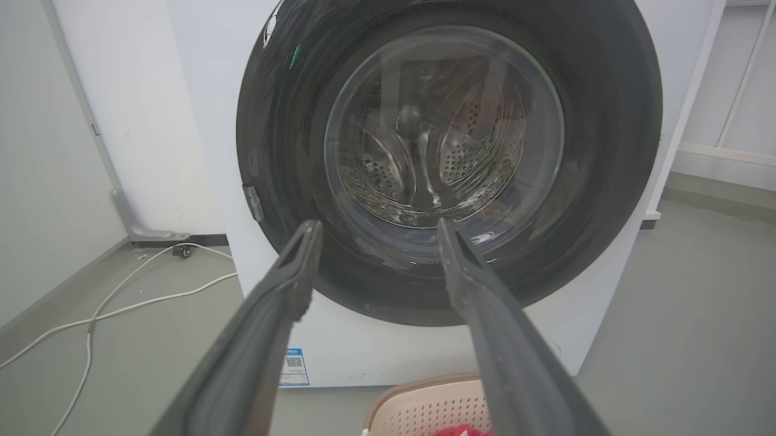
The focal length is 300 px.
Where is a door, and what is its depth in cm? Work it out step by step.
Pixel: (606, 151)
Edge pixels: (238, 163), (653, 163)
Apparent size = 653 − 238 = 415 px
Physical size ≈ 49.7 cm
Distance = focal length × physical size ÷ apparent size = 300 × 49.7 ÷ 415 = 35.9 cm
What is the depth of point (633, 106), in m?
0.320
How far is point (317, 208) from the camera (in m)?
0.400
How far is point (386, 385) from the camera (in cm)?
58.3
